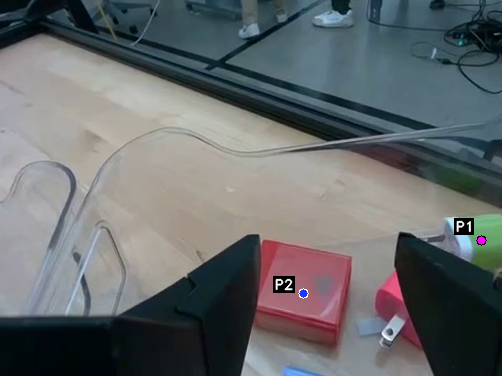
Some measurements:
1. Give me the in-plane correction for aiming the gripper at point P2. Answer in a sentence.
Adjust 0.6 centimeters to the left and 6.1 centimeters down.
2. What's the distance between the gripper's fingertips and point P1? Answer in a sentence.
Point P1 is 12.0 centimeters away.
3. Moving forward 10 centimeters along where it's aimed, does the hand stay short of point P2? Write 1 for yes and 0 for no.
0
